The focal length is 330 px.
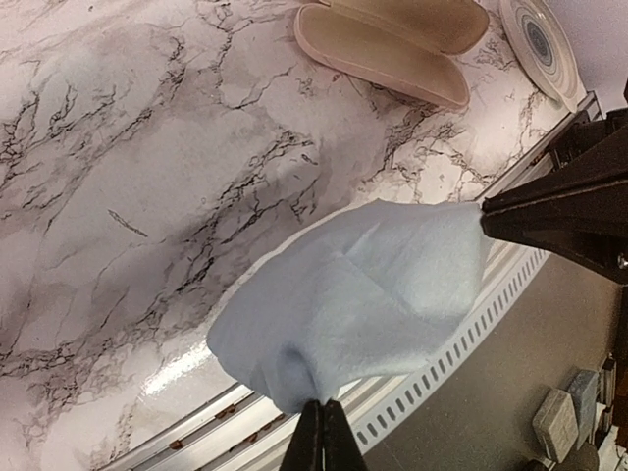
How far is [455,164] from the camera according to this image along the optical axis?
10.77 inches

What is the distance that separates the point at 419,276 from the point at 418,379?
0.632 ft

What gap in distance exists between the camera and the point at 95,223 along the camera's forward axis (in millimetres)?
166

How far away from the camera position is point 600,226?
0.081 metres

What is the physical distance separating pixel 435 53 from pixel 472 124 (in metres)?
0.078

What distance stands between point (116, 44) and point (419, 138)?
240mm

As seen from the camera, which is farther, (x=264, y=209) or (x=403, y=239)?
(x=264, y=209)

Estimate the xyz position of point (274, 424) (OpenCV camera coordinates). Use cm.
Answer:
(-3.4, 13.3, 21.6)

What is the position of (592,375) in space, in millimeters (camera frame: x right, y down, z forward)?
(448, 219, 389)

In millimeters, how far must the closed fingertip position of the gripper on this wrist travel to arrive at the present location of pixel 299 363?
18

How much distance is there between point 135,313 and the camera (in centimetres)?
17.6

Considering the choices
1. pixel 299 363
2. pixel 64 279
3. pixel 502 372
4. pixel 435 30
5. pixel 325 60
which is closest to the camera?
pixel 299 363

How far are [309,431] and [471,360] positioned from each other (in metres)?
0.271

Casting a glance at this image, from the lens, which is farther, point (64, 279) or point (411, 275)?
point (64, 279)

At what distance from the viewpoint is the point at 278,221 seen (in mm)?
211

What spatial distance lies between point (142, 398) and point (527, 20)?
60.0 cm

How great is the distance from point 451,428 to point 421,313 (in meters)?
0.260

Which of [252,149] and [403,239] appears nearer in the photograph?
[403,239]

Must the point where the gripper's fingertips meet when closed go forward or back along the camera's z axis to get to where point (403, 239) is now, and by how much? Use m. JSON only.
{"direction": "forward", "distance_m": 0.020}

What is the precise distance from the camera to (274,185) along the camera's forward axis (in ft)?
0.687

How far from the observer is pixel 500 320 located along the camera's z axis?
1.003 feet

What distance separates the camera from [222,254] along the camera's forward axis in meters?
0.197

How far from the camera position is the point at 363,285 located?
105 mm

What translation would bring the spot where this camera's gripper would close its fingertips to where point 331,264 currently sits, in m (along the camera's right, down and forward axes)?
(0.003, -0.046, 0.017)

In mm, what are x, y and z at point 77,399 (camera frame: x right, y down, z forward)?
(-156, 101, 157)

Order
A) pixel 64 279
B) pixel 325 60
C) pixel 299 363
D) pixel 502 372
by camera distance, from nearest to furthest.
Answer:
1. pixel 299 363
2. pixel 64 279
3. pixel 325 60
4. pixel 502 372

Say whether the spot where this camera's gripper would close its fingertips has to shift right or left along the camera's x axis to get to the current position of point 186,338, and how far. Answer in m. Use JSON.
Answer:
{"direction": "left", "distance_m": 0.083}
